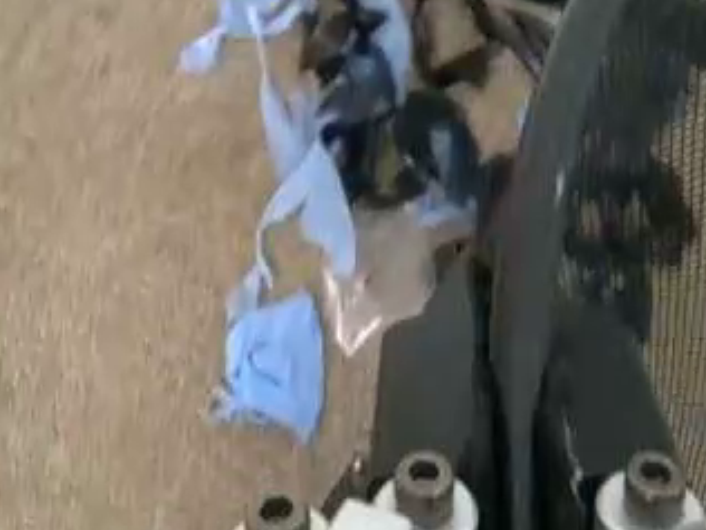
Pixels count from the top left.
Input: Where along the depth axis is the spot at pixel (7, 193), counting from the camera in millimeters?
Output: 394mm
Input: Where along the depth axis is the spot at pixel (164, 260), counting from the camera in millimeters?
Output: 404mm
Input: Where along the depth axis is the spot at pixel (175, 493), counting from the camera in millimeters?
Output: 380mm
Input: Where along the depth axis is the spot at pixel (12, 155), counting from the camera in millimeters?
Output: 398mm
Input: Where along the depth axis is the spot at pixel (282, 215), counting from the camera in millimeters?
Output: 416mm
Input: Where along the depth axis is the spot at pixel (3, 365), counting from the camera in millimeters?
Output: 375mm
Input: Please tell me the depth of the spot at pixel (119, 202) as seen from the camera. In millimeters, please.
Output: 405mm
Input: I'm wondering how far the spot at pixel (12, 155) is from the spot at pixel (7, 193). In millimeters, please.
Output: 16mm
